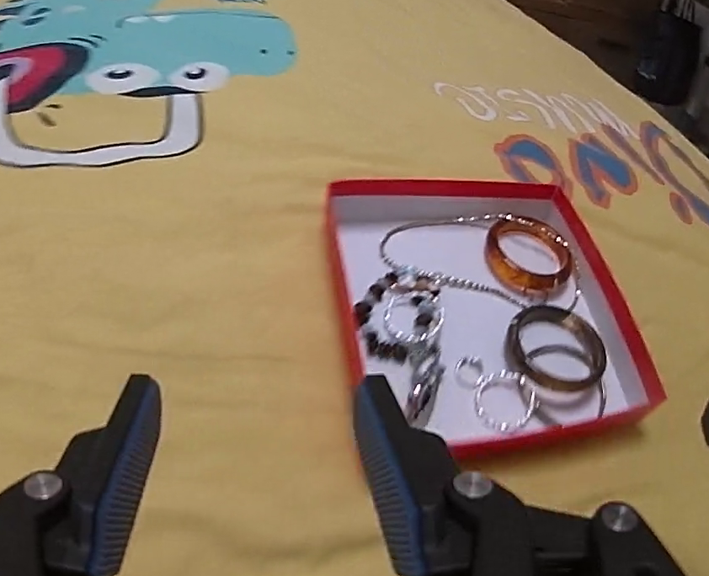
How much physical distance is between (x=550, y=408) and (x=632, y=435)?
0.223 feet

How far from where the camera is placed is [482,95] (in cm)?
60.1

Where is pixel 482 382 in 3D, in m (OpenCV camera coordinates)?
(0.083, 0.061, 0.322)

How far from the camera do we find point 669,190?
20.19 inches

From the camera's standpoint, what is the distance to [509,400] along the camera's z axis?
1.043 ft

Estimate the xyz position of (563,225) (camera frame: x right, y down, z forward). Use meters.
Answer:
(0.178, -0.049, 0.408)

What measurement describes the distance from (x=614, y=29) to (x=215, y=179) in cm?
187.4

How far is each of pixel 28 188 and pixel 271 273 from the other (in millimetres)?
234

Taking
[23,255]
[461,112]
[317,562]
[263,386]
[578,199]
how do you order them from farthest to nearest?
[461,112], [578,199], [23,255], [263,386], [317,562]

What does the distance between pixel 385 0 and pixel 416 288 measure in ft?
2.38

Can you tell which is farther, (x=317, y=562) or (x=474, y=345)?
(x=474, y=345)

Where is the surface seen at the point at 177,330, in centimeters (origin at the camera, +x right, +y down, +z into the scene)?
(-11.1, 2.8, 31.2)

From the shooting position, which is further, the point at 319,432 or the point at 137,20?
the point at 137,20

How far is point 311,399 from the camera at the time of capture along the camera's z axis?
0.30 metres

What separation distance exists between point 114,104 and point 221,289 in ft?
0.92

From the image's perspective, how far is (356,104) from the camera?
0.53 meters

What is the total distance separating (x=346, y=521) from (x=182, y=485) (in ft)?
0.29

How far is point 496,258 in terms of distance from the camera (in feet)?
1.25

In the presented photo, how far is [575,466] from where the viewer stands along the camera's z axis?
288mm

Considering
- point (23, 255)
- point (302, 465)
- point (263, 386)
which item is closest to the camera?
point (302, 465)

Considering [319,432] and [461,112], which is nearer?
[319,432]

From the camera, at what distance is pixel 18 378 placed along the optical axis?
26.8cm

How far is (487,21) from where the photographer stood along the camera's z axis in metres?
0.88
